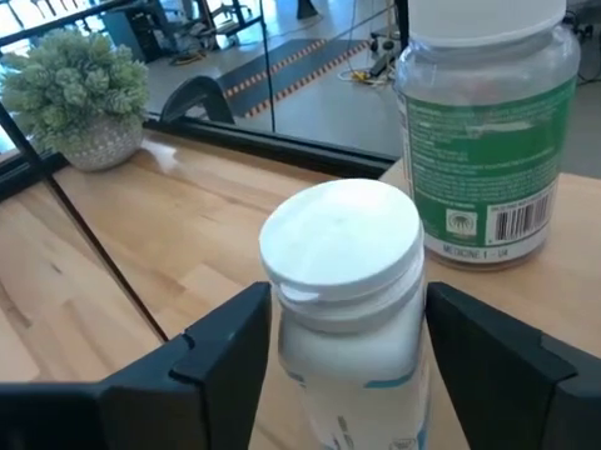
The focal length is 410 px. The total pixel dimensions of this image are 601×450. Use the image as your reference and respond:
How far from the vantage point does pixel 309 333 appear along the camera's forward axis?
0.095 meters

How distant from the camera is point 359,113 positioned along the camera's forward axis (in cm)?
231.5

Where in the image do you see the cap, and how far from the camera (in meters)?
(341, 235), 0.093 meters

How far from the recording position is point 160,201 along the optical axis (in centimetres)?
39.5

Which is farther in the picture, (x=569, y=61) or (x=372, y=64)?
(x=372, y=64)

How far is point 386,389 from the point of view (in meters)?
0.094

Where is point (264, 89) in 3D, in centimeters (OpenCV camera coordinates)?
(-25.5, -98.0, 294.4)

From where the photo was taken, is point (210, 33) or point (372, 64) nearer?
point (372, 64)

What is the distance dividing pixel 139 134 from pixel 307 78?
2.690 meters

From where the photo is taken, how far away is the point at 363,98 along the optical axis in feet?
8.087

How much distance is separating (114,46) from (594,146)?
1836 mm

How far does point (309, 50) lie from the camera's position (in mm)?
3468

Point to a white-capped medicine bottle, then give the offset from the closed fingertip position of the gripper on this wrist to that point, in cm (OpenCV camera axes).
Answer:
[349, 288], offset (-0.4, -0.6, -2.5)

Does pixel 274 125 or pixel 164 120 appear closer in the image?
pixel 164 120

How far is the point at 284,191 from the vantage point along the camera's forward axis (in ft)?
1.168

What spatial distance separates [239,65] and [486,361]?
379.9cm

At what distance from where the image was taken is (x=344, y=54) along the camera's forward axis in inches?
125.64

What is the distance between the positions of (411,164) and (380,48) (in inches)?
118.94

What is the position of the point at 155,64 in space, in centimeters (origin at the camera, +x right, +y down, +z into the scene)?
(-150.9, -168.3, 429.3)
